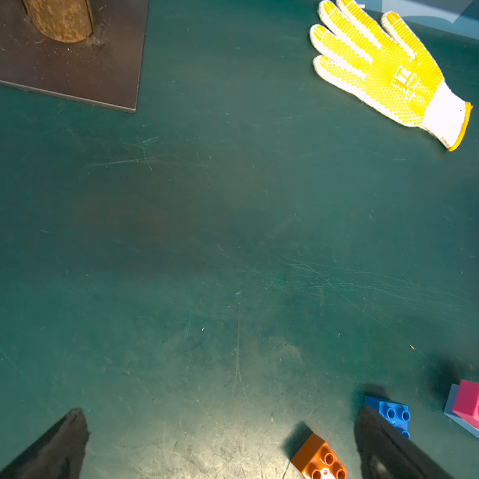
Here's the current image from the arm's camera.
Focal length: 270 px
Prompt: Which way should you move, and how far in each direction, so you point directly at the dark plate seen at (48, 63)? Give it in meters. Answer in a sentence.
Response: Along its own axes, the gripper should go toward the dark plate by 0.156 m to the left and 0.122 m up.

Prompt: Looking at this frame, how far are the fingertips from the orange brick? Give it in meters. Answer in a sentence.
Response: Measured from the fingertips, the orange brick is 0.181 m away.

